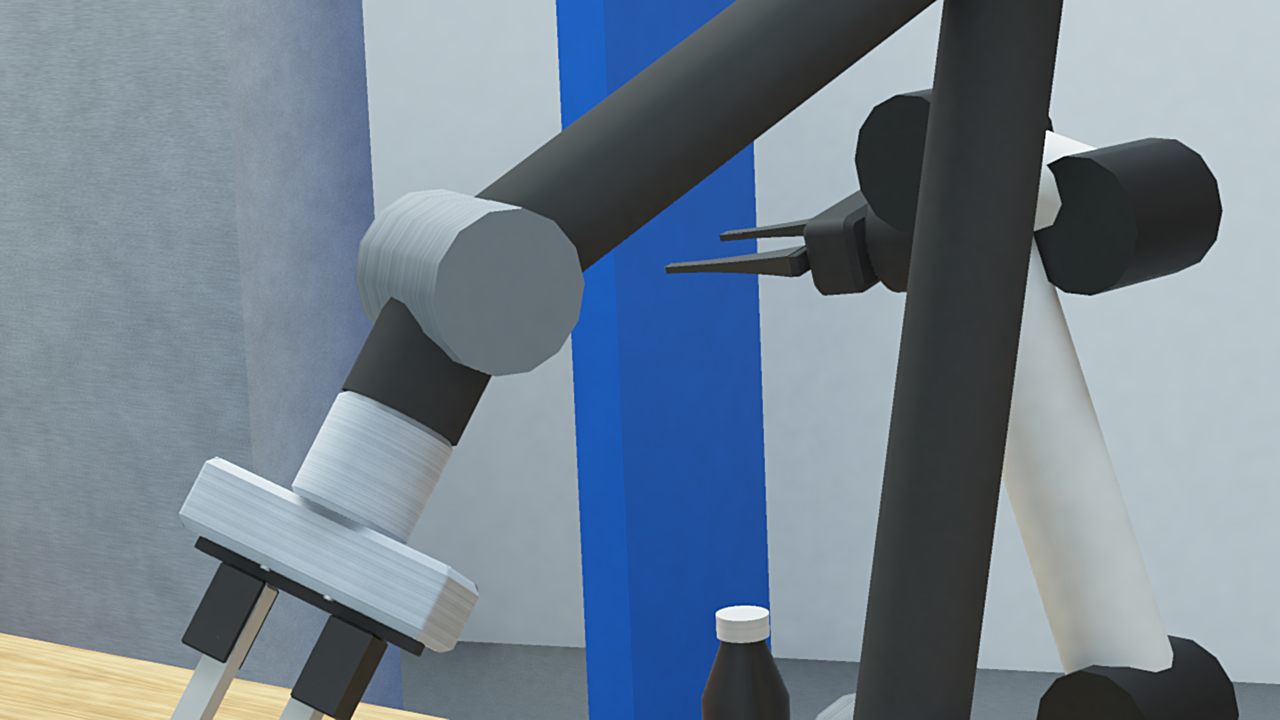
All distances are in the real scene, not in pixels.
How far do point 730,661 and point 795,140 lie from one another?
350.8cm

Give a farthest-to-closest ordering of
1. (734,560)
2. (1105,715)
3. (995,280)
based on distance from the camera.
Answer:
(734,560) > (1105,715) > (995,280)

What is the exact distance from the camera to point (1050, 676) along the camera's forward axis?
5.279 meters

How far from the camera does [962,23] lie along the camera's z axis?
1539mm

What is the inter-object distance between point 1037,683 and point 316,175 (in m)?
1.771

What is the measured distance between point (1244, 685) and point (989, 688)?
414mm

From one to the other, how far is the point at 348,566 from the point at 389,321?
0.112m

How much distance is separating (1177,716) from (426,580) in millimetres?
517

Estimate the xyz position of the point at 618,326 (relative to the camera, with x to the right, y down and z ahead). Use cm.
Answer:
(-2.8, -4.4, 417.6)

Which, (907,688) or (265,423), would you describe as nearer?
(907,688)

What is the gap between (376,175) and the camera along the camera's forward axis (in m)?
5.505

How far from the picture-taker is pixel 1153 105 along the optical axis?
5.063 meters

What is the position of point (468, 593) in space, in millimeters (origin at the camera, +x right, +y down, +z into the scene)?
(-76, 104, 1411)

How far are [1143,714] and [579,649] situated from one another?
12.732 feet

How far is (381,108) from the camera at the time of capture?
5.477 m

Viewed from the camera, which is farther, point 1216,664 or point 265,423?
point 265,423

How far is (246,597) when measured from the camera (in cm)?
141.9

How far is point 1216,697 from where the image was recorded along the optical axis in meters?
1.745

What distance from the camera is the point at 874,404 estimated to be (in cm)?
530.7

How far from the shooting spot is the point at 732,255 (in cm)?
437.7

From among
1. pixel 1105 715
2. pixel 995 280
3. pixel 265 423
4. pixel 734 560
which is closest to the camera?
pixel 995 280

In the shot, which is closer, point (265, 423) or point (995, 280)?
point (995, 280)

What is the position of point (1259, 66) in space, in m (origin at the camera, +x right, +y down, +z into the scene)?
(0.976, -0.462, 4.999)
